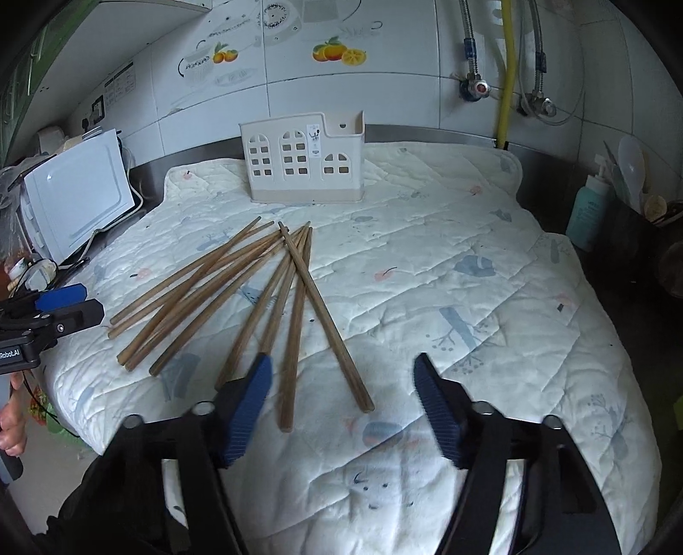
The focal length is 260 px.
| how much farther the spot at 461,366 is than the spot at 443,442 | 8.1 cm |
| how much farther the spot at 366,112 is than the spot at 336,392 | 25.6 cm |
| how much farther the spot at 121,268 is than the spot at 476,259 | 3.9 cm |
